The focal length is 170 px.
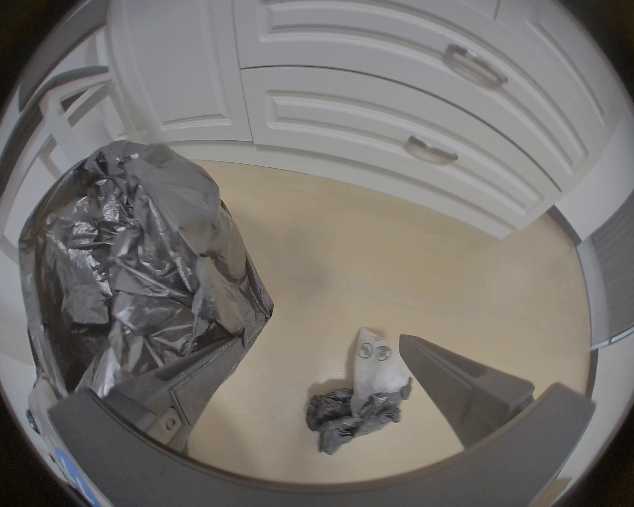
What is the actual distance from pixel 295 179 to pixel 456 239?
46.2 centimetres

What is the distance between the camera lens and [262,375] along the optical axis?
9.33 inches

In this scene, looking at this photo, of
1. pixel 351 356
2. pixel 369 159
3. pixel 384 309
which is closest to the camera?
pixel 351 356

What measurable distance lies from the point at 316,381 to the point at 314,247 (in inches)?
9.61

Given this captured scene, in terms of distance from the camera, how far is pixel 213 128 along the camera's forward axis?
1.116ft

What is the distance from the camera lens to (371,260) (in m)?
0.341

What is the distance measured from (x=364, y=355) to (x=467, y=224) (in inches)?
18.85

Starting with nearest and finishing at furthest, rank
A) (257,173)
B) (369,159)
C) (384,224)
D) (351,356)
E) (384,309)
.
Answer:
(351,356) < (384,309) < (369,159) < (384,224) < (257,173)

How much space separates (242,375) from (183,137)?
0.639 meters

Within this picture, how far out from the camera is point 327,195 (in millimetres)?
410

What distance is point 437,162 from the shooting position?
0.944 ft

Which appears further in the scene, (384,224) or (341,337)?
(384,224)

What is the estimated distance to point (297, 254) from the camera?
0.339 meters

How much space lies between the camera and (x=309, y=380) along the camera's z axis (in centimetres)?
23.8

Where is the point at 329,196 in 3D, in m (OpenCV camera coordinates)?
(0.030, -0.142, 0.409)

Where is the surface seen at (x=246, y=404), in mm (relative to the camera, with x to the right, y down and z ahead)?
(-115, 244, 210)

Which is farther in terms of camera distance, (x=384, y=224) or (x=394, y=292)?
(x=384, y=224)

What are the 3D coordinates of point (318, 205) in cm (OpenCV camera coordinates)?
(0.3, -11.5, 39.6)

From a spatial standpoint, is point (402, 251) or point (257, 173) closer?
point (402, 251)

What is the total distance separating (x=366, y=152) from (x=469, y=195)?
0.274 meters

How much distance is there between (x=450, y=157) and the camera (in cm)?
26.2

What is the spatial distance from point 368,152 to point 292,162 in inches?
7.64

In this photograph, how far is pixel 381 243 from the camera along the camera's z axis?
1.182 ft
